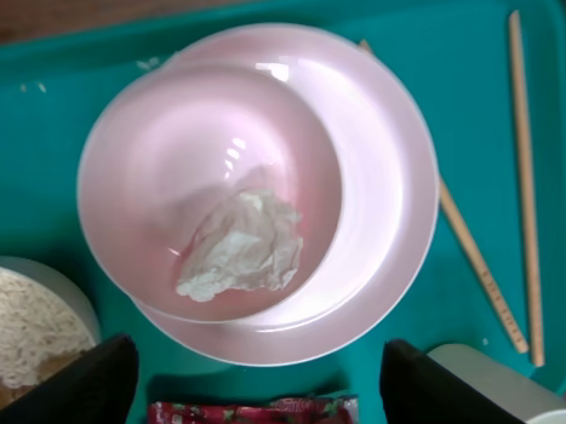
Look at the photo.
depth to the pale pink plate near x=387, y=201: 24.0 centimeters
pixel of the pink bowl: x=212, y=166
